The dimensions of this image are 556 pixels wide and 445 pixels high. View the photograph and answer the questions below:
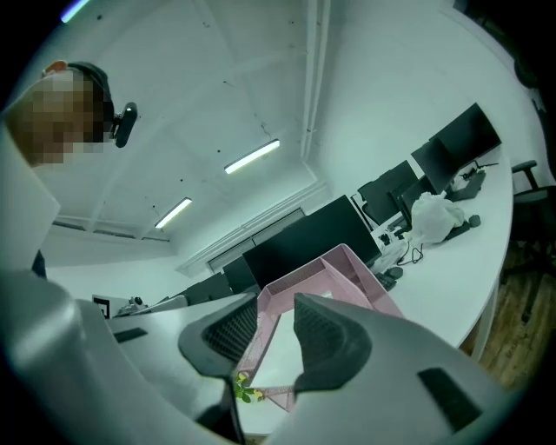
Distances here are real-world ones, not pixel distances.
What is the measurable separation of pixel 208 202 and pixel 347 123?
3725 mm

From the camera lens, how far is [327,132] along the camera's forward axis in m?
2.289

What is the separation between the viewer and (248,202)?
11.202 ft

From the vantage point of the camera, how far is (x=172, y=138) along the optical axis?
151.4cm

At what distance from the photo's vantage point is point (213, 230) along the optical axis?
3.435m

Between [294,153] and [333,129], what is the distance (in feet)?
4.742

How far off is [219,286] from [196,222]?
3181 millimetres

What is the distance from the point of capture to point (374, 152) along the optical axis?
1.572m

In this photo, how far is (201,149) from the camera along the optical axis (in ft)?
6.672

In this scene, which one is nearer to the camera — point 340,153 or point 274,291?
point 274,291

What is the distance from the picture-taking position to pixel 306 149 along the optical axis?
9.433 ft

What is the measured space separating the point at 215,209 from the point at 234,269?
9.568ft

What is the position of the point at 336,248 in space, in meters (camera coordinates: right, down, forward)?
(0.196, 0.081, 0.417)

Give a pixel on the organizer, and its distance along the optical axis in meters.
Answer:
[343,265], 0.428 meters

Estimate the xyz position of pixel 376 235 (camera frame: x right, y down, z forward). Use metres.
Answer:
(0.868, 0.105, 1.001)

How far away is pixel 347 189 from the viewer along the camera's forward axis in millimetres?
2819

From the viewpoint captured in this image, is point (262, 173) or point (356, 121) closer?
point (356, 121)

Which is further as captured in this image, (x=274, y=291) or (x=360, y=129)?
(x=360, y=129)
